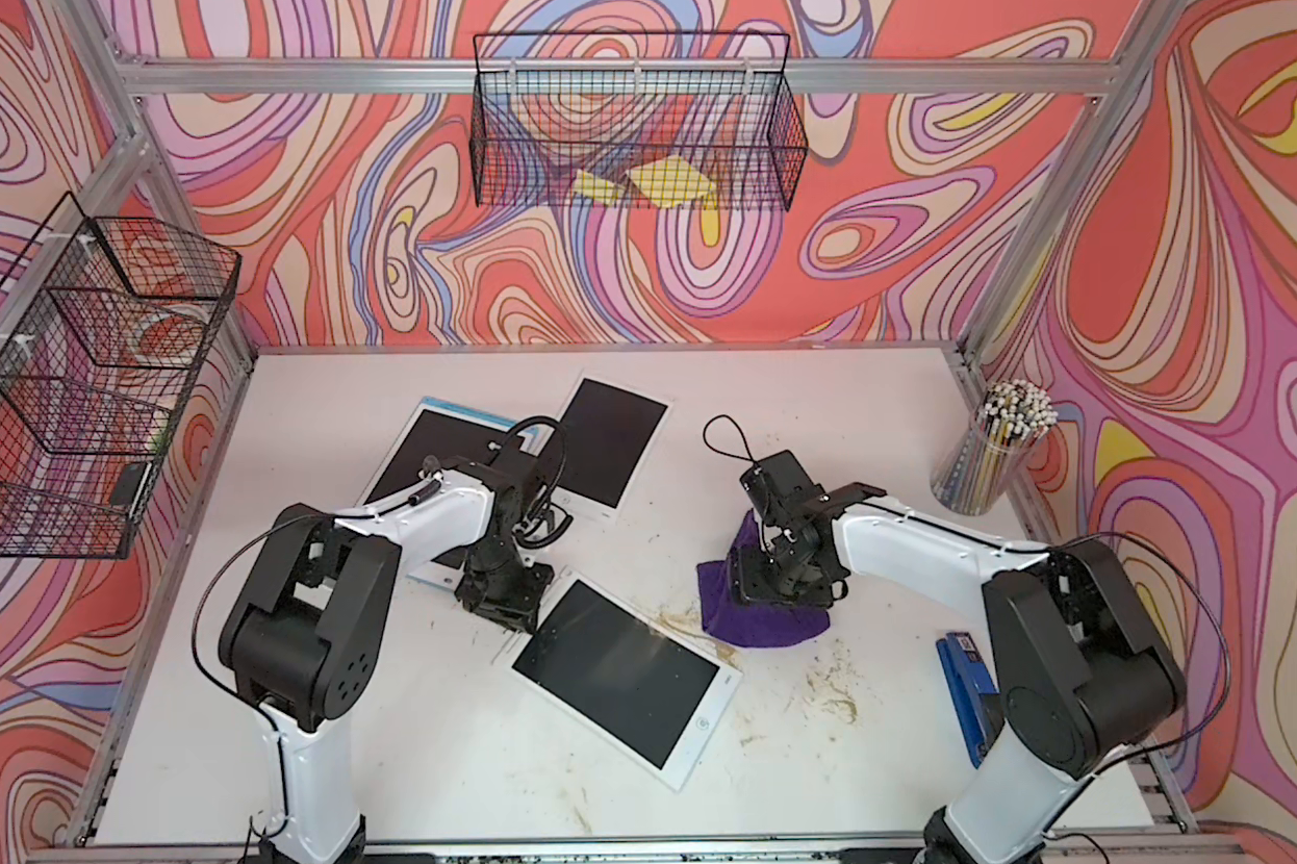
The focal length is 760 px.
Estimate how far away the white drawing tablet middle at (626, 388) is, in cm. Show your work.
Actual size ≈ 14.5 cm
Endpoints: (582, 373), (671, 402)
Apparent size = √((671 - 582)² + (402 - 373)²) = 94 px
Depth = focal length · actual size / apparent size = 760 · 14.5 / 94 = 117.2 cm
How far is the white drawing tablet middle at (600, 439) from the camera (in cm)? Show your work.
Actual size ≈ 13.9 cm
Endpoints: (558, 418), (641, 460)
Apparent size = √((641 - 558)² + (460 - 418)²) = 93 px
Depth = focal length · actual size / apparent size = 760 · 13.9 / 93 = 113.6 cm
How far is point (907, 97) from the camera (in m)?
0.970
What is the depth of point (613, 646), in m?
0.922
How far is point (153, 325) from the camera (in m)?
0.880
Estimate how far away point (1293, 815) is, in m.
0.717
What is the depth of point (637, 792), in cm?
82.0
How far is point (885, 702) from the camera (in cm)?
87.4
